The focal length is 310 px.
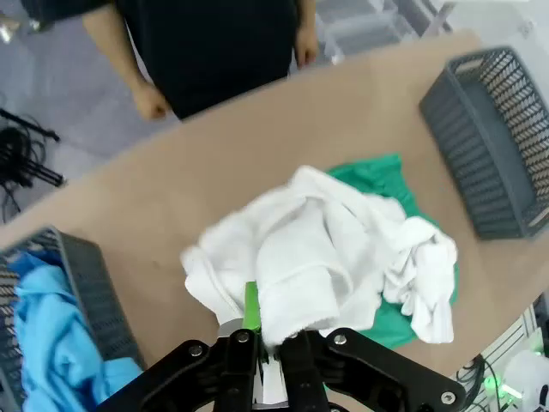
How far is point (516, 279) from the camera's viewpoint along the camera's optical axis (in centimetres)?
46.5

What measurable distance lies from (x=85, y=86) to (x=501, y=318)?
1987 mm

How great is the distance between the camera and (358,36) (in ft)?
4.967

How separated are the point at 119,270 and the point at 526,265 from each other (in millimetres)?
754

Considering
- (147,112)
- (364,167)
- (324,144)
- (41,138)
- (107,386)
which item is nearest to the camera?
(107,386)

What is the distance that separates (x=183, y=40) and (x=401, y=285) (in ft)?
1.719

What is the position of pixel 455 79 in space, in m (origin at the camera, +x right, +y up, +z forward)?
(0.264, 0.190, 0.372)

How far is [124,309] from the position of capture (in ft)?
1.425

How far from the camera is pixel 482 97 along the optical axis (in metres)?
0.513

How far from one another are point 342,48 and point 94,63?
140.5 cm

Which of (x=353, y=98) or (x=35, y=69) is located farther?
(x=35, y=69)

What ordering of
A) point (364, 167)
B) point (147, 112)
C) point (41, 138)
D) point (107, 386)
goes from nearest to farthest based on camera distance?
1. point (107, 386)
2. point (364, 167)
3. point (147, 112)
4. point (41, 138)

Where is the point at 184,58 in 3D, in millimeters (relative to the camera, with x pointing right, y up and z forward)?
(-168, 279, 514)

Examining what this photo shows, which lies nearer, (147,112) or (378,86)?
(378,86)

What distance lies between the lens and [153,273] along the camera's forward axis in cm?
44.6

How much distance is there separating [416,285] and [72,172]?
1579mm

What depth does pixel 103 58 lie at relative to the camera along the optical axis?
4.736 ft

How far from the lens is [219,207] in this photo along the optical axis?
46.4cm

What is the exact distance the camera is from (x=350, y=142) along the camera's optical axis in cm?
48.8

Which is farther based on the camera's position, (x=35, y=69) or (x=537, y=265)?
(x=35, y=69)

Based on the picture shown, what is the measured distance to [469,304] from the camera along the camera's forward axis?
0.456 meters

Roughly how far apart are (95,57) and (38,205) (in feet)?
4.805

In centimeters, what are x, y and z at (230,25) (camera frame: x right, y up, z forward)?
(-7.7, 32.2, 47.5)
